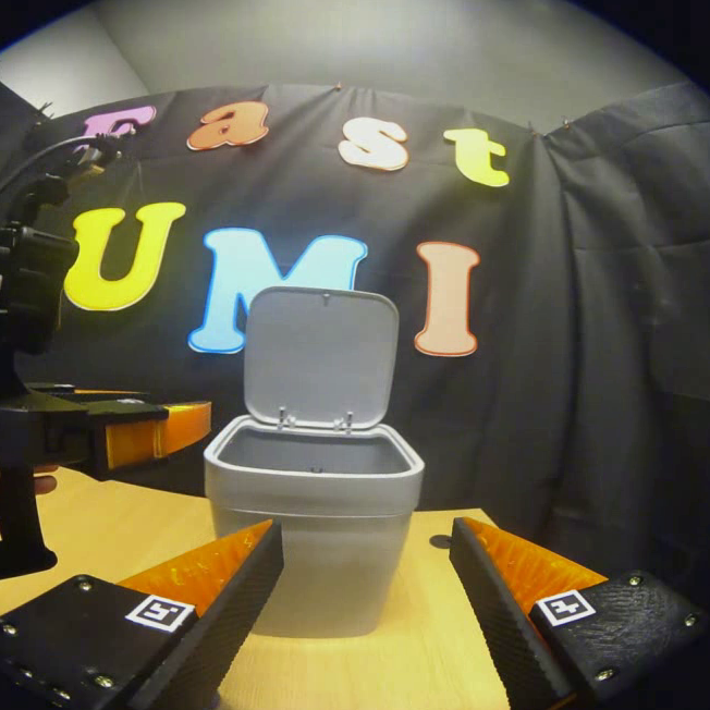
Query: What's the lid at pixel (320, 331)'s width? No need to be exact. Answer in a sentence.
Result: I'd say 8 inches.
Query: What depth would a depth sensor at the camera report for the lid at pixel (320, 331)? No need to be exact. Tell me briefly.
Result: Approximately 17 inches.
